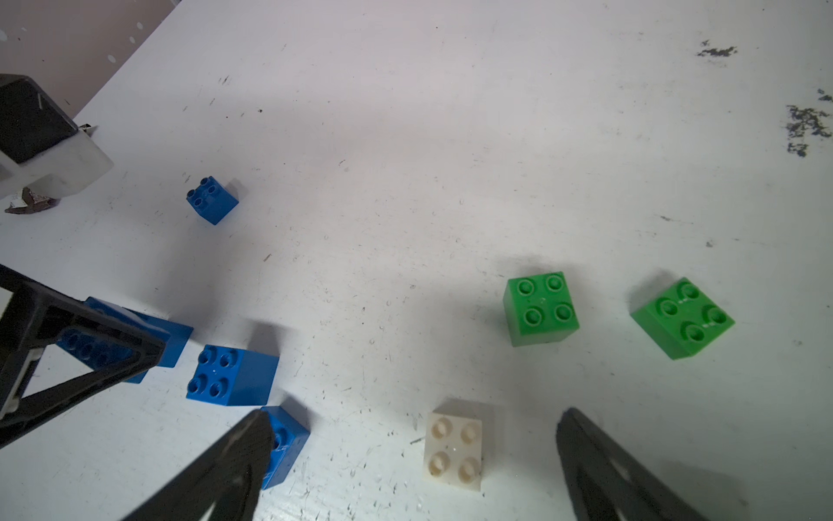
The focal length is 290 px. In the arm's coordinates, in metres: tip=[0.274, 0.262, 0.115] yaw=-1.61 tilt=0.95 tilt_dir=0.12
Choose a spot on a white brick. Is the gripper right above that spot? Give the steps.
White brick: pixel (454, 444)
Spot straight below the gripper: (446, 421)
Offset right in the picture ≈ 0.004 m
Offset up in the picture ≈ -0.011 m
Picture right, in the arm's axes = (cos(yaw), sin(yaw)) = (cos(-1.61), sin(-1.61)) = (-0.039, -0.999)
Picture up, in the arm's axes = (-sin(yaw), cos(yaw)) = (0.999, -0.039)
Move = offset right × picture right + offset up × picture up = 0.004 × (-0.039, -0.999) + (-0.011) × (0.999, -0.039) = (-0.011, -0.004) m
New position = tip + move = (0.274, 0.262) + (-0.011, -0.004) = (0.263, 0.258) m
Length of the move = √((-0.011)² + (-0.004)²) = 0.012 m
Lined up (within 0.02 m)? 0.012 < 0.02, so yes
